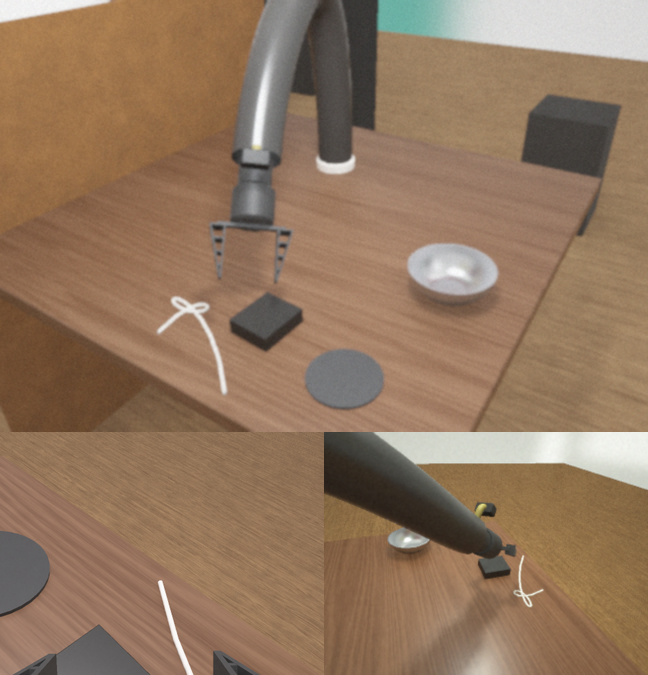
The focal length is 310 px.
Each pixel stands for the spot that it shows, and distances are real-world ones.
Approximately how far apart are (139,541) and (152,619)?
40.65 inches

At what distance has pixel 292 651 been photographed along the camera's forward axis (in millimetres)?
1049

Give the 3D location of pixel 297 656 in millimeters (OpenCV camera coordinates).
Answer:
(446, 339, 1040)

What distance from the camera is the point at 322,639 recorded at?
3.670 ft

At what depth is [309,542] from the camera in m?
1.554

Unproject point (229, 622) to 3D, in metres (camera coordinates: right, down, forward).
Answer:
(0.062, 0.063, 0.290)

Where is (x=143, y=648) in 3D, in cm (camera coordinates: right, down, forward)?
(-1.5, 7.7, 25.0)

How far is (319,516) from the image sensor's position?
1767 millimetres

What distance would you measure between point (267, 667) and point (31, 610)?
0.203 metres

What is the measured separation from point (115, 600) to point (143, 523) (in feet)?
3.678

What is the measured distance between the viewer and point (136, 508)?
146.0 cm

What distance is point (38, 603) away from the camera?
0.848ft

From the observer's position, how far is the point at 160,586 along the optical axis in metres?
0.297

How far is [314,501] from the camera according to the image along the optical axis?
1.887 metres

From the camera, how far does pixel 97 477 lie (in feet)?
5.198
